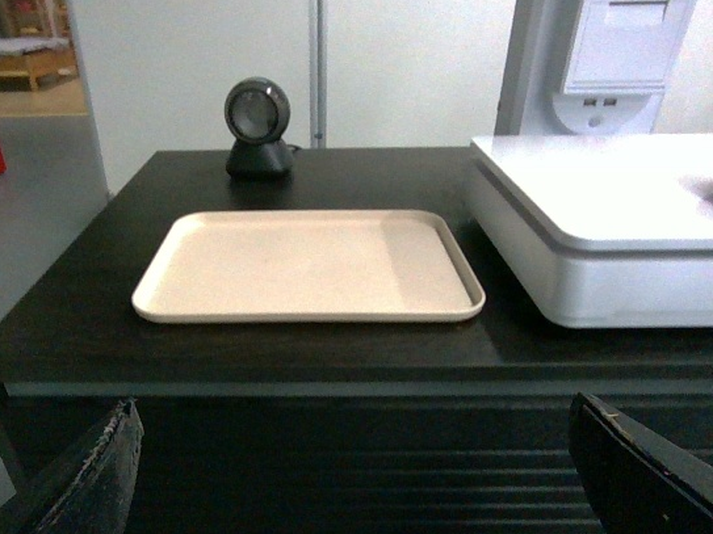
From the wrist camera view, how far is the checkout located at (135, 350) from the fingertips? About 34.8 centimeters.
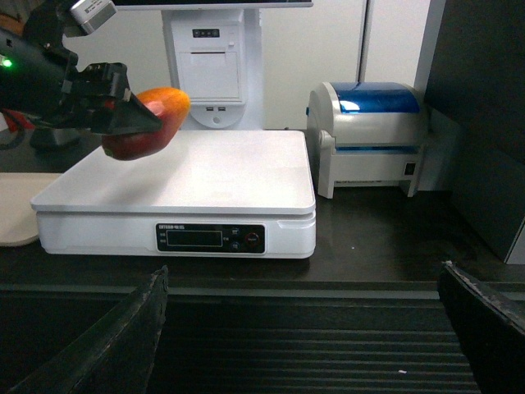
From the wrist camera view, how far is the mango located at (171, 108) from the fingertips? About 30.4 centimeters.
